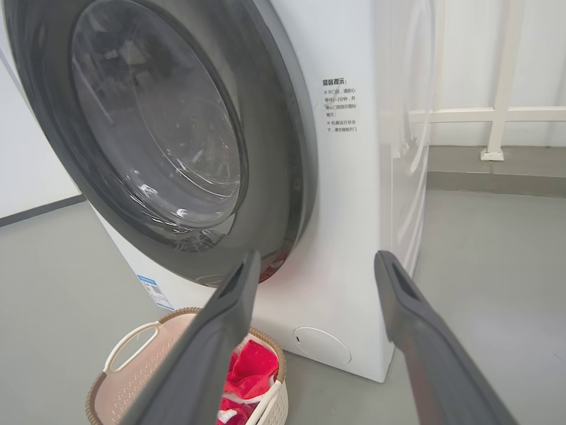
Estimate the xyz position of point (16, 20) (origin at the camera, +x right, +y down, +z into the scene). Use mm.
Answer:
(-336, -242, 386)

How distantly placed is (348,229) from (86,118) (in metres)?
0.438

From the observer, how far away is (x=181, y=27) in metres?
0.286

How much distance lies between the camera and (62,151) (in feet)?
1.631

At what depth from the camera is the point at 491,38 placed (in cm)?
90.5

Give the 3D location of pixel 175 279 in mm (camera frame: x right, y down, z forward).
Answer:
(-230, 144, 627)

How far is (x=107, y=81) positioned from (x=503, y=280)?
0.870 metres

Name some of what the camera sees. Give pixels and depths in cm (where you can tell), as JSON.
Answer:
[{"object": "cream basket", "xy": [124, 378], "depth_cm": 50.6}, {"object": "door", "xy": [165, 135]}, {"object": "white railing", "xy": [520, 114], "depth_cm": 91.4}]

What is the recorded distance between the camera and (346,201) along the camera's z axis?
313 mm

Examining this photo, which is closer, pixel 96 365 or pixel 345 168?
pixel 345 168

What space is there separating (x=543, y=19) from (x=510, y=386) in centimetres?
104.9

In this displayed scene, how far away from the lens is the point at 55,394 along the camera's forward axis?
634mm

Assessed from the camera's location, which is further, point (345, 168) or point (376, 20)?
point (345, 168)

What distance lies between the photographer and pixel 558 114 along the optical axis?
2.833ft

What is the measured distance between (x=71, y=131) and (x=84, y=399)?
55.0 cm

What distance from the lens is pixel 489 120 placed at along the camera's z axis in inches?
38.01

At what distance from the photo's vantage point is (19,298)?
3.341 ft

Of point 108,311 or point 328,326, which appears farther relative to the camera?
point 108,311
